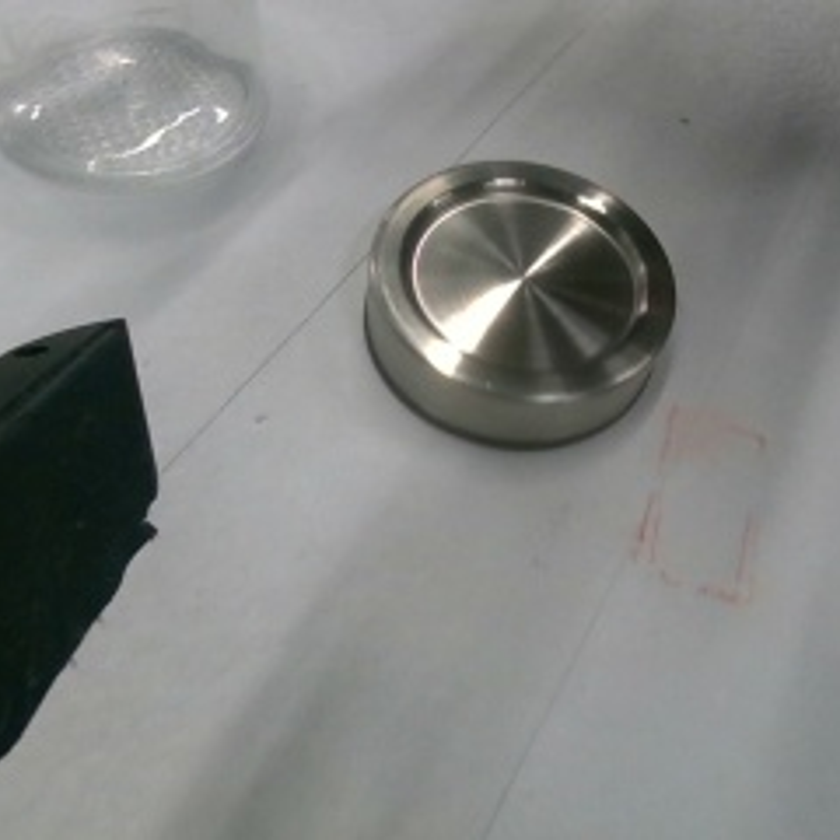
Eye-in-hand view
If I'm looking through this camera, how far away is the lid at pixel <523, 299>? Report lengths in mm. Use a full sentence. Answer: The z-distance from the camera to the lid at pixel <523, 299> is 172 mm.
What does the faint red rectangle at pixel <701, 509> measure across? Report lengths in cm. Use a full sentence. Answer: For the faint red rectangle at pixel <701, 509>, the width is 2.3 cm.
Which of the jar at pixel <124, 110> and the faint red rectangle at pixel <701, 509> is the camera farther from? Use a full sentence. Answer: Of the two, the jar at pixel <124, 110> and the faint red rectangle at pixel <701, 509>, the farther is the jar.
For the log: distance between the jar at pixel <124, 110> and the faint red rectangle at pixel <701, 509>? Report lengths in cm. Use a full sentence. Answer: The distance from the jar at pixel <124, 110> to the faint red rectangle at pixel <701, 509> is 18.7 cm.
